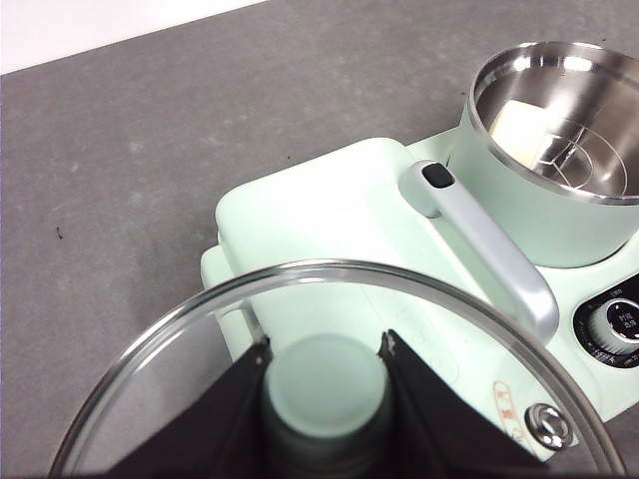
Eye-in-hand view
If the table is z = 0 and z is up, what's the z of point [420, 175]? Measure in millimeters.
122 millimeters

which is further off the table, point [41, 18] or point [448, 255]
Point [448, 255]

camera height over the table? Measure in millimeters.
355 millimeters

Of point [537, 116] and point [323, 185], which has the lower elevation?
Point [323, 185]

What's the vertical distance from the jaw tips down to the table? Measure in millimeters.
236 millimeters

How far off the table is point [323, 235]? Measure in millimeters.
89 millimeters

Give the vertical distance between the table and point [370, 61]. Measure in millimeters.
0 millimeters

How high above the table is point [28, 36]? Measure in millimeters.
39 millimeters

